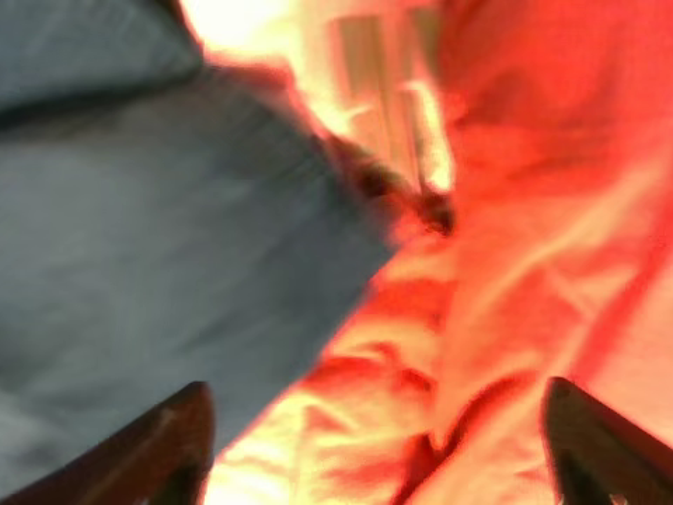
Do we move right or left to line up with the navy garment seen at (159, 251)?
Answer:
Left
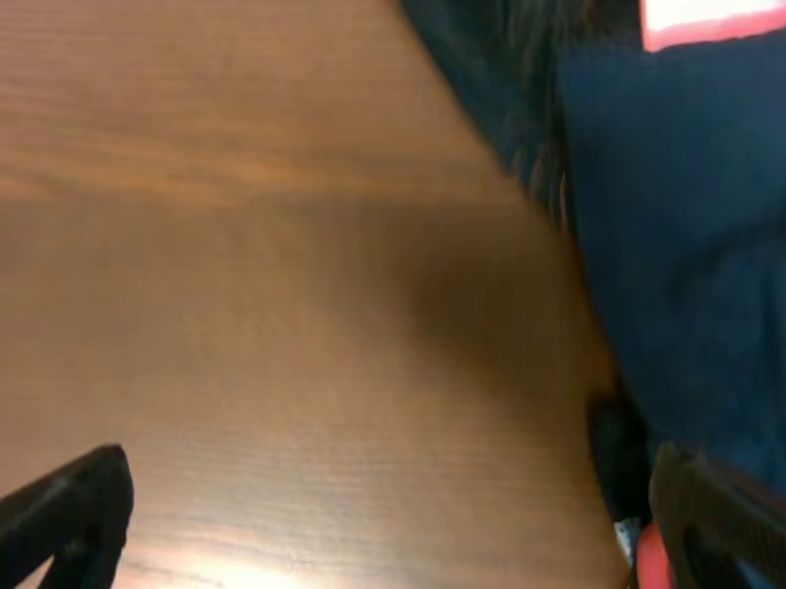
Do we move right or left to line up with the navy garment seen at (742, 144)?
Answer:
Right
